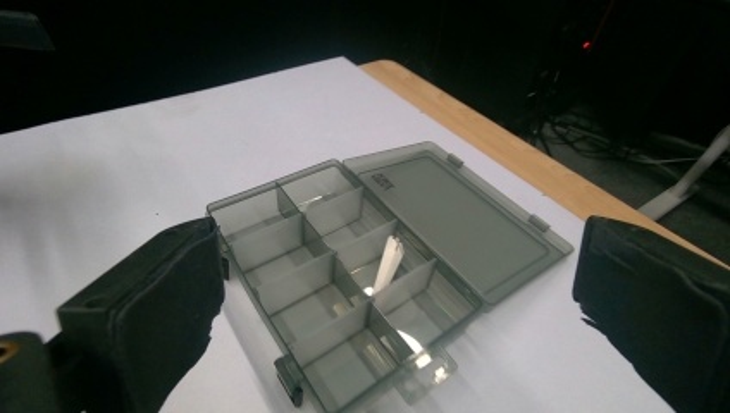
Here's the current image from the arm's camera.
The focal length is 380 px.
<question>quick q: the box @ 327,284 under 40 cm from the cam? Return a boolean.</question>
<answer>True</answer>
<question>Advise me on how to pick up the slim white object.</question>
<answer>Pinch its raised upper end gently and lift straight up so it clears the dividers.</answer>
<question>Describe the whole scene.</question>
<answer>An open, translucent grey plastic box with several compartments sits on a white surface, with a slim white object standing in one compartment. Two dark gripper fingers reach in from the left and right. A wooden edge shows beyond the white surface, and the background is dark with some cables and a small red light.</answer>
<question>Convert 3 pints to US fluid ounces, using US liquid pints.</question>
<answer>48 US fluid ounces</answer>
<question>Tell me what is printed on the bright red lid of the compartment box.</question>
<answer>The lid is translucent grey, not red.</answer>
